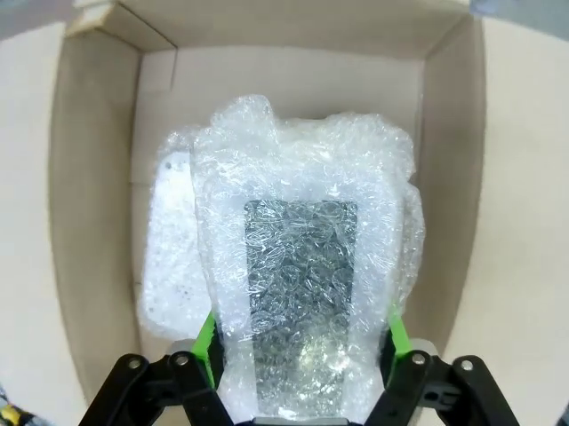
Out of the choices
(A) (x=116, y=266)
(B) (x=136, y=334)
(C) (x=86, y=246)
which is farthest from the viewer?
(B) (x=136, y=334)

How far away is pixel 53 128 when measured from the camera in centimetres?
16.5

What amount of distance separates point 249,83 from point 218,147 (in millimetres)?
162

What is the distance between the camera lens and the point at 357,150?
0.338 ft

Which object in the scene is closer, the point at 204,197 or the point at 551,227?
the point at 204,197

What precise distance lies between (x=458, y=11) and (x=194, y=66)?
0.21 meters

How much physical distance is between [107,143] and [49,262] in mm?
104

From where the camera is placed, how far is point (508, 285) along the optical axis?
5.74 inches

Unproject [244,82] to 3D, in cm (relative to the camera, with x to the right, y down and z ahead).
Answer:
(-3.3, -11.2, 24.5)

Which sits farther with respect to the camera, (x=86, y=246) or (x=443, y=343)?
(x=86, y=246)

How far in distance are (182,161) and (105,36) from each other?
12.3cm

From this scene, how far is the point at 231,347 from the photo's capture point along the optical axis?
4.71 inches

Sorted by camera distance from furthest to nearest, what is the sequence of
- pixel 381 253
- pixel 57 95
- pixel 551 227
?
pixel 57 95, pixel 551 227, pixel 381 253

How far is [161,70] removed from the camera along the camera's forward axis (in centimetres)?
24.8

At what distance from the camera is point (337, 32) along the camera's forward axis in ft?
0.64

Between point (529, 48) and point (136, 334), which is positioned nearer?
point (529, 48)

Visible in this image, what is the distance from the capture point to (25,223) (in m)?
0.17

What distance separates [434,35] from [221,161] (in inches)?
6.77

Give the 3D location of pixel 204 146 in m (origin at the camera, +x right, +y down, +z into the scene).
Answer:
(-0.028, -0.026, 0.109)

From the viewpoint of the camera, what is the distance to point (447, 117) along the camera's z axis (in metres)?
0.18

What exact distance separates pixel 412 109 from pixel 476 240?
0.13m

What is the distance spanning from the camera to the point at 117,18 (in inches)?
6.54

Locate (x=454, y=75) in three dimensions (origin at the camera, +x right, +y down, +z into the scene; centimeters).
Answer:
(10.6, -9.1, 16.8)
